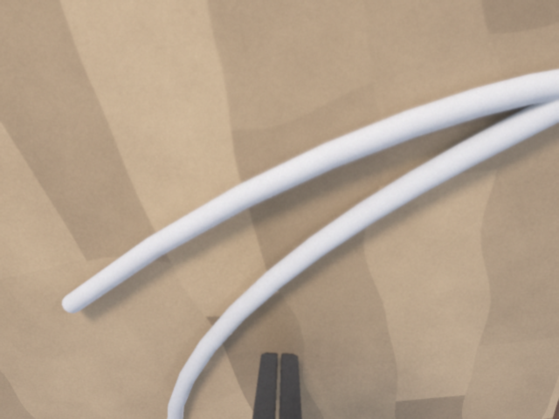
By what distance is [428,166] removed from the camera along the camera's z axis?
0.081 meters

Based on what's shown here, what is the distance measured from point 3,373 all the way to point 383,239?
149 mm

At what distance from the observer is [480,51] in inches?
2.84

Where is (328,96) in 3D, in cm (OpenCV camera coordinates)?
(1.1, -2.5, 7.7)

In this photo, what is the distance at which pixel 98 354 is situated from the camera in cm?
12.5

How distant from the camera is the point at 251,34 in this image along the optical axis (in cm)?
7.2

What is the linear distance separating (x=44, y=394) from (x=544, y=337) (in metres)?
0.186

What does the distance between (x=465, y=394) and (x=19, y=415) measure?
0.598 feet

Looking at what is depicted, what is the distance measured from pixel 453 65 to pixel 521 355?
10.5 cm

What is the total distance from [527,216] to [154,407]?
0.489 feet

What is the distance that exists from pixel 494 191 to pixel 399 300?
0.139 feet

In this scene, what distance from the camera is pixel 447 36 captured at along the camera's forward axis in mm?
71

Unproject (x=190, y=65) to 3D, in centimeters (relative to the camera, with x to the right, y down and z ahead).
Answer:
(-1.9, -3.1, 7.5)

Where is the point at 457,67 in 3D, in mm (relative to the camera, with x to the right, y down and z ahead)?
(38, -30, 74)

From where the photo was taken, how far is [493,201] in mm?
90

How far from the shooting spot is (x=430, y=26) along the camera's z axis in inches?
2.76

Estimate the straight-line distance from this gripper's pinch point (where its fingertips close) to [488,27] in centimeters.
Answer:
11.0

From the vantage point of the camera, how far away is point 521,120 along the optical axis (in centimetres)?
7.4

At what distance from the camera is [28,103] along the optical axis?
8.0 centimetres
